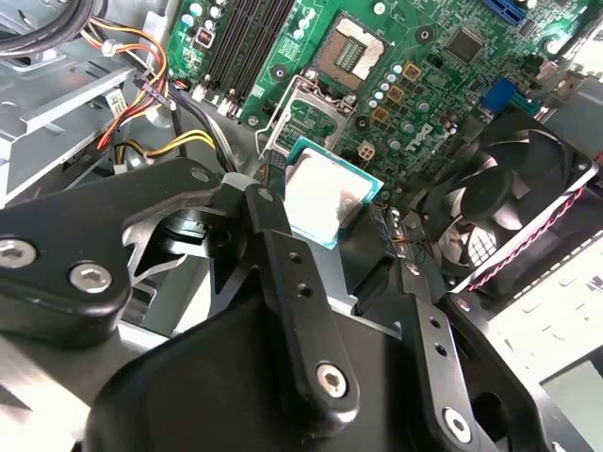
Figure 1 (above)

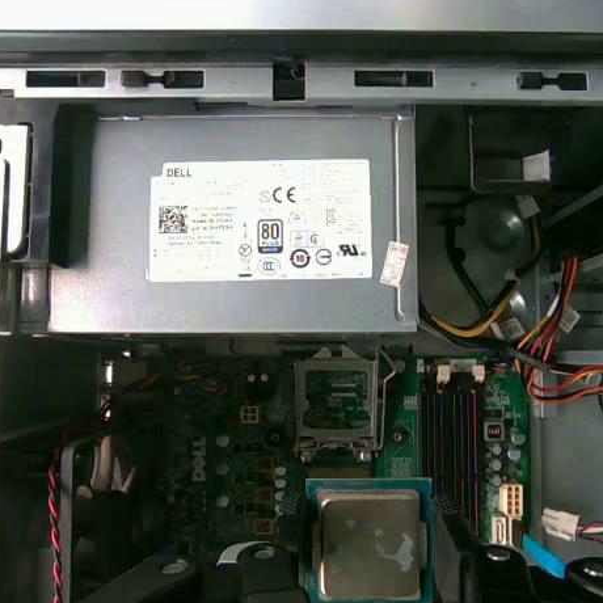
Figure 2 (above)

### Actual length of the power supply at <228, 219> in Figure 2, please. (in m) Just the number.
0.121

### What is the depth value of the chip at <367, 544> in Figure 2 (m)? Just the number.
0.150

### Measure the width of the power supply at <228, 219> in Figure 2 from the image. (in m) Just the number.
0.079

